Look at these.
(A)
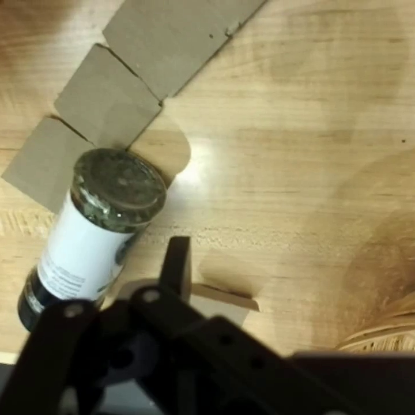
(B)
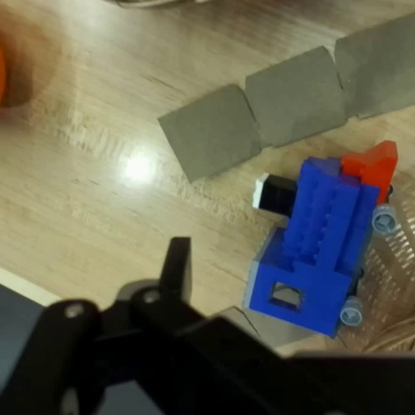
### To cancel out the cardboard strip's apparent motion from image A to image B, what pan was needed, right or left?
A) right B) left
A

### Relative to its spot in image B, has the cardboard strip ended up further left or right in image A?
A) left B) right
A

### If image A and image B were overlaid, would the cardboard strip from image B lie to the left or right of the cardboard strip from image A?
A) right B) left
A

